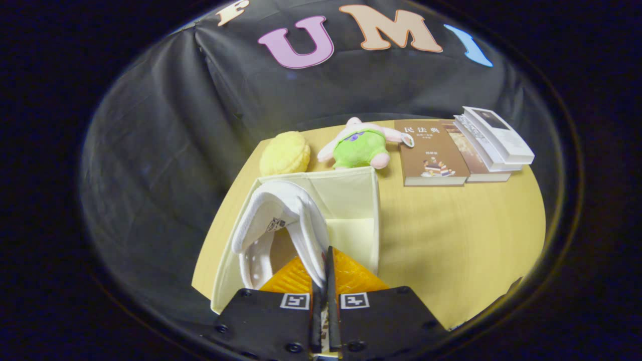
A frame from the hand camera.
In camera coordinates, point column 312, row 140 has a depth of 630 mm.
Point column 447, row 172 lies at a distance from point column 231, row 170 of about 944 mm.
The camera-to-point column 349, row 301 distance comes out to 61 mm.
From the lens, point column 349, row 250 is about 295 mm away.
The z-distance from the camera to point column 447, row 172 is 304 mm.
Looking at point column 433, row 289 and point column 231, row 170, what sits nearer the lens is point column 433, row 289.
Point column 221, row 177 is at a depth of 751 mm.
